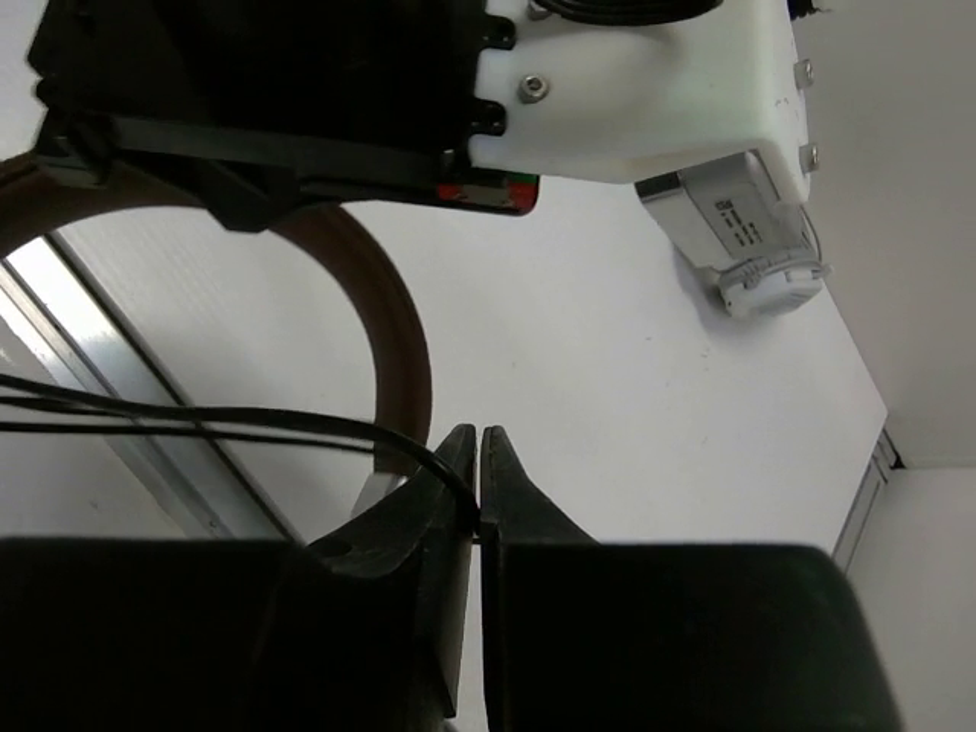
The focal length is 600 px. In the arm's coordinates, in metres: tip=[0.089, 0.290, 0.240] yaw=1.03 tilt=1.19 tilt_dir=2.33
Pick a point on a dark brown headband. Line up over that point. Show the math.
Dark brown headband: at (38, 206)
Spot straight below the gripper: (267, 474)
Offset right in the picture: about -0.102 m
Offset up in the picture: about 0.060 m
Picture right, in the arm's axes = (cos(yaw), sin(yaw)) = (cos(1.03), sin(1.03)) = (0.515, 0.857)
Picture up, in the arm's axes = (-sin(yaw), cos(yaw)) = (-0.857, 0.515)
Move = offset right * picture right + offset up * picture up = -0.102 * (0.515, 0.857) + 0.060 * (-0.857, 0.515) = (-0.104, -0.057) m
New position = tip + move = (0.089, 0.290) + (-0.104, -0.057) = (-0.015, 0.233) m
Distance to move = sqrt((-0.104)^2 + (-0.057)^2) = 0.119 m
Lined up before moving (within 0.02 m)? 0.119 >= 0.02, so no
